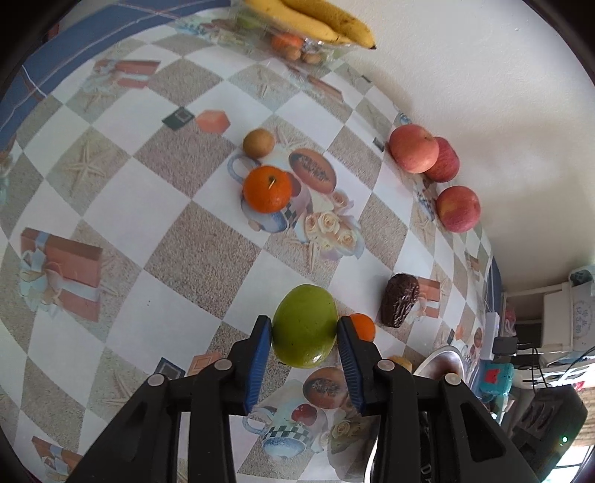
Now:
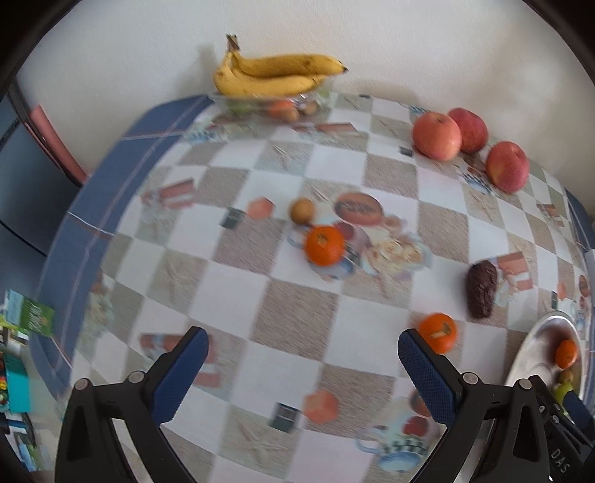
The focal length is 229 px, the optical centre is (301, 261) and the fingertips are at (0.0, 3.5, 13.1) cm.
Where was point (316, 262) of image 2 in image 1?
[251, 204]
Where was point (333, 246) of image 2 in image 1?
[279, 193]
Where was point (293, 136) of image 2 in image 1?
[282, 72]
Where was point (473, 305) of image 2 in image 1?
[386, 311]
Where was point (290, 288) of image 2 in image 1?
[210, 222]
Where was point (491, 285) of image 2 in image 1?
[410, 300]
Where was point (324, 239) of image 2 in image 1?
[272, 181]
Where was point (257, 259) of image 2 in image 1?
[186, 175]
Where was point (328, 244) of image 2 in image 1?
[275, 189]
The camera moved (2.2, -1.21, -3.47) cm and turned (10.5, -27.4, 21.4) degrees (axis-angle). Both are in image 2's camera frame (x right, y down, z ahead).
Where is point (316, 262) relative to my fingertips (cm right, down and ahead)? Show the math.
In image 1: (251, 204)
Lens distortion: small
With the camera's turn undone = (251, 204) rotated by (-10.5, 27.4, -21.4) degrees = (351, 248)
Parallax in x = 351 - 316 = 35 px
Pixels from centre = 351 - 301 = 50 px
Depth = (focal length * move right - pixels from centre * move ahead) / parallax = (229 * 2.2 - 50 * (-3.47)) / 35 = (503.8 - (-173.5)) / 35 = 677.3 / 35 = 19.4 cm
Right of the camera = (x - centre x) * depth / focal length = (316 - 301) * 19.4 / 229 = 1.3 cm
Down from the camera = (y - centre y) * depth / focal length = (262 - 261) * 19.4 / 229 = 0.1 cm
From the fingertips = (right, down, depth) - fingertips = (1.3, 0.1, 19.4) - (0.0, 3.5, 13.1) = (1.3, -3.4, 6.3) cm
Between the fingers? no
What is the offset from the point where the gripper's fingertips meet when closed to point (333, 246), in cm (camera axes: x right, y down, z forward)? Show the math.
In image 1: (279, 193)
Lens distortion: small
With the camera's turn undone = (279, 193) rotated by (-10.5, 27.4, -21.4) degrees = (373, 226)
Parallax in x = 373 - 333 = 40 px
Pixels from centre = 373 - 301 = 72 px
Depth = (focal length * move right - pixels from centre * move ahead) / parallax = (229 * 2.2 - 72 * (-3.47)) / 40 = (503.8 - (-249.84)) / 40 = 753.64 / 40 = 18.8 cm
Right of the camera = (x - centre x) * depth / focal length = (333 - 301) * 18.8 / 229 = 2.6 cm
Down from the camera = (y - centre y) * depth / focal length = (246 - 261) * 18.8 / 229 = -1.2 cm
From the fingertips = (right, down, depth) - fingertips = (2.6, -1.2, 18.8) - (0.0, 3.5, 13.1) = (2.6, -4.7, 5.7) cm
Between the fingers? no
